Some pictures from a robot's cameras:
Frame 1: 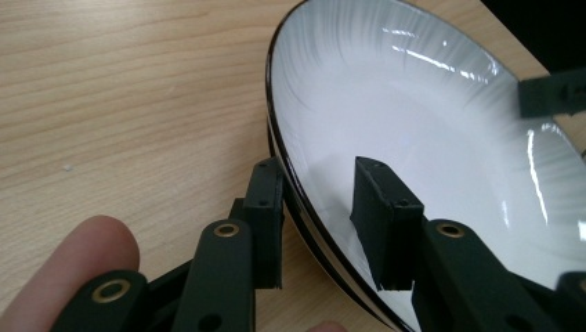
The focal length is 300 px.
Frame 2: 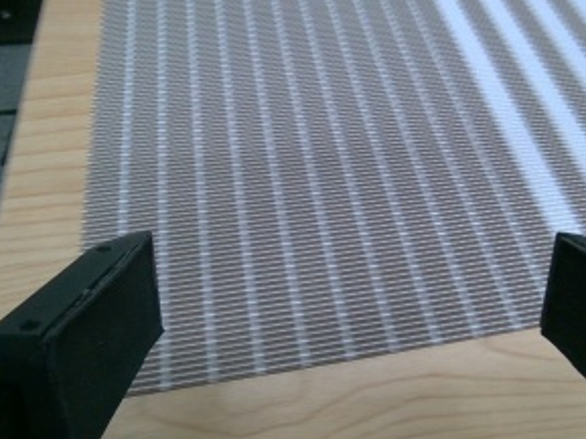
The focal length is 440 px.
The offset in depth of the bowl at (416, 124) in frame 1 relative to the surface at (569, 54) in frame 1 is -17 centimetres.
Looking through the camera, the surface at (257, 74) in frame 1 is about 18 centimetres away.
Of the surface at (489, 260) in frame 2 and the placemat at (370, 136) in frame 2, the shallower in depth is the surface at (489, 260) in frame 2.
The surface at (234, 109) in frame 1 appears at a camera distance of 16 centimetres.
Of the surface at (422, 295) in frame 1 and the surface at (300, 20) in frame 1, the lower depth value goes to the surface at (422, 295) in frame 1.
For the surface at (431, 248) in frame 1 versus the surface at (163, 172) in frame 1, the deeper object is the surface at (163, 172) in frame 1.
